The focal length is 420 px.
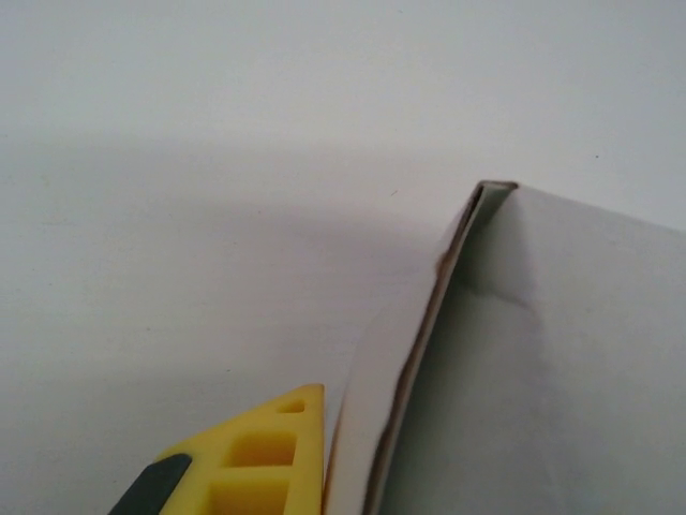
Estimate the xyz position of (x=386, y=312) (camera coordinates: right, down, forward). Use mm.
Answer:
(16, 19, 144)

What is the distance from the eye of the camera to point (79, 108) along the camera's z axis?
0.168 metres

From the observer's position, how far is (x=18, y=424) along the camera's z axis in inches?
4.61

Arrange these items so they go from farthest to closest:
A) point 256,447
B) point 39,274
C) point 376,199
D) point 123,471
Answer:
point 376,199 → point 39,274 → point 123,471 → point 256,447

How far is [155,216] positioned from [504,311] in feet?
0.425

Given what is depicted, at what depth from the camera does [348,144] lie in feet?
0.586

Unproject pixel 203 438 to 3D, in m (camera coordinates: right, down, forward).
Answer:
(-0.023, 0.030, 0.069)

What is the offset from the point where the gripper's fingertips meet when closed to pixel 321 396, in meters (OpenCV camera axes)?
(-0.006, -0.006, -0.006)

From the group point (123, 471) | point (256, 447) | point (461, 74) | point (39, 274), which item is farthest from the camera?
point (461, 74)

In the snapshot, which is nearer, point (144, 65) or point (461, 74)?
point (144, 65)

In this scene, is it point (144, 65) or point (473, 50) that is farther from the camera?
point (473, 50)

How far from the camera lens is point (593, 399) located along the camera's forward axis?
0.453ft

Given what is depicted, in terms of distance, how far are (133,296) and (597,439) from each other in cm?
15.7

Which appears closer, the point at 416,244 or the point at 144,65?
the point at 416,244

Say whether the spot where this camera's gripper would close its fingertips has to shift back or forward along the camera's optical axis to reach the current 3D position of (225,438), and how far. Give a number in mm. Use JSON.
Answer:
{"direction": "back", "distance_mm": 24}

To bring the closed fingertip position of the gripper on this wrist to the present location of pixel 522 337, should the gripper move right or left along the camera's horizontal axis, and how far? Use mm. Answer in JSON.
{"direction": "right", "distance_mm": 62}

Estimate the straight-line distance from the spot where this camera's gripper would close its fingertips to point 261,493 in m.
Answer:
0.037

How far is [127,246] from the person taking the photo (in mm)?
145

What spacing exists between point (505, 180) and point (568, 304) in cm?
5.9

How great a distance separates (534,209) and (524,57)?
0.103 meters

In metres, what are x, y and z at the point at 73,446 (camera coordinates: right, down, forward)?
(-0.074, 0.053, 0.116)

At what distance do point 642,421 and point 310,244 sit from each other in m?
0.126

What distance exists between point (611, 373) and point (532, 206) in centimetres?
6.9

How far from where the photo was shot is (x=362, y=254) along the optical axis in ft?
0.512

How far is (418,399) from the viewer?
0.132m

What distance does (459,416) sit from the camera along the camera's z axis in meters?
0.131

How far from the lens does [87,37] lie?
186 millimetres
